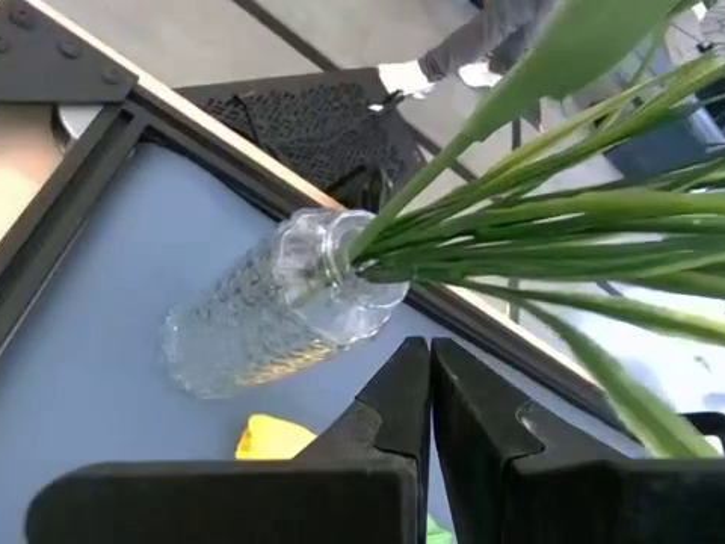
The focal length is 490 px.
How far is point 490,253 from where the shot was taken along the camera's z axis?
0.418ft

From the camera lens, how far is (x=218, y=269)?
266mm

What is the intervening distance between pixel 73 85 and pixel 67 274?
92mm

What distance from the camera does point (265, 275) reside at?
6.56 inches

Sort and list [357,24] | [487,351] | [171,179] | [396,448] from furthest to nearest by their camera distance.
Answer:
[357,24] > [487,351] > [171,179] > [396,448]

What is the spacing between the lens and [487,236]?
5.06 inches

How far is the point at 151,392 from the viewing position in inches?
8.86

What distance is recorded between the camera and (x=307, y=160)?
2.358 feet

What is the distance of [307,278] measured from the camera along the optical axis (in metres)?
0.16

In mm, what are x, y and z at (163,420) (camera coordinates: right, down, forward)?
(-90, 67, 224)

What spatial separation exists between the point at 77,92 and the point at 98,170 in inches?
1.50

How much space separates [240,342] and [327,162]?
0.59 metres

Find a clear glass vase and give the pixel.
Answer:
[274, 309]

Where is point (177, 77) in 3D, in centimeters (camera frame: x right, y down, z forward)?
(-51.0, -53.7, 137.3)

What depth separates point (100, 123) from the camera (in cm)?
24.6

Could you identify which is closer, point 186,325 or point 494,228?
point 494,228

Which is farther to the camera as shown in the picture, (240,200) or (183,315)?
(240,200)

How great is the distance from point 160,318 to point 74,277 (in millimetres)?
41
